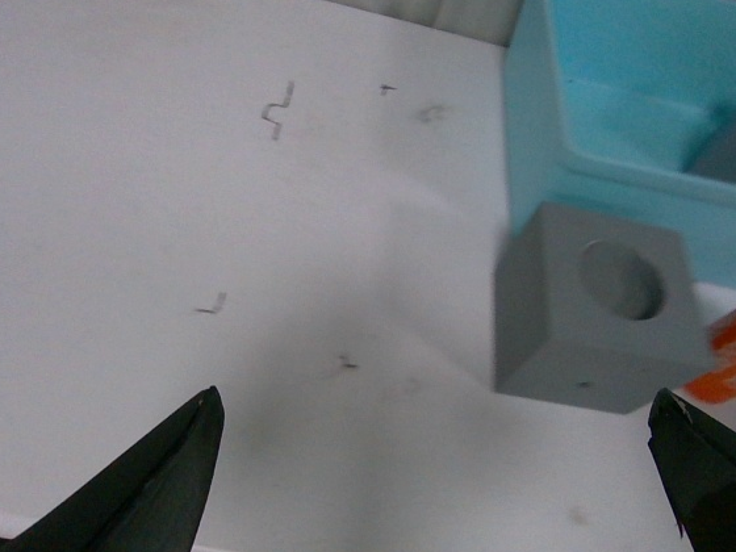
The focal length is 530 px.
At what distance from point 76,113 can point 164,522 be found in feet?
1.270

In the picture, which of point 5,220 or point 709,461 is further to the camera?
point 5,220

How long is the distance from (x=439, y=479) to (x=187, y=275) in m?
0.194

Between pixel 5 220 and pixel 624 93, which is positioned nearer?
pixel 5 220

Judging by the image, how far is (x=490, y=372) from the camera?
1.072 feet

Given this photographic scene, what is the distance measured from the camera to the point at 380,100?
0.447 meters

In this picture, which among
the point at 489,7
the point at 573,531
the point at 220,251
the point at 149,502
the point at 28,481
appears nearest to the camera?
the point at 149,502

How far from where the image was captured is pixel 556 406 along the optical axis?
1.053ft

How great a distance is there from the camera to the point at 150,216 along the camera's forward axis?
34.8 cm

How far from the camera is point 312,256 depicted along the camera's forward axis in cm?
35.1

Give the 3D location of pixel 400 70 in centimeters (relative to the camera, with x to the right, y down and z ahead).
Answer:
(2.9, -18.5, 47.3)

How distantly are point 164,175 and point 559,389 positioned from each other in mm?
294

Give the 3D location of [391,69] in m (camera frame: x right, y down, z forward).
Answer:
(0.021, -0.185, 0.472)

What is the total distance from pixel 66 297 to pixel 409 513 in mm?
231

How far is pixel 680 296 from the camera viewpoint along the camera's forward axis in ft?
0.921

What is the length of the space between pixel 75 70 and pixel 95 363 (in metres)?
0.248

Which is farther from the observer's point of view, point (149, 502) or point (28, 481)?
point (28, 481)

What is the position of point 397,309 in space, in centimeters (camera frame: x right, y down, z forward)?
(1.9, 2.2, 34.1)

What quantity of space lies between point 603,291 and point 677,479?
0.710ft

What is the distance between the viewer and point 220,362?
11.91 inches

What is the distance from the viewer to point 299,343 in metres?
0.316

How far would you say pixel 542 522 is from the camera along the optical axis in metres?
0.283

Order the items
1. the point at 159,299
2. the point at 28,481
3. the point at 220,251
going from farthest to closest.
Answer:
the point at 220,251 > the point at 159,299 > the point at 28,481
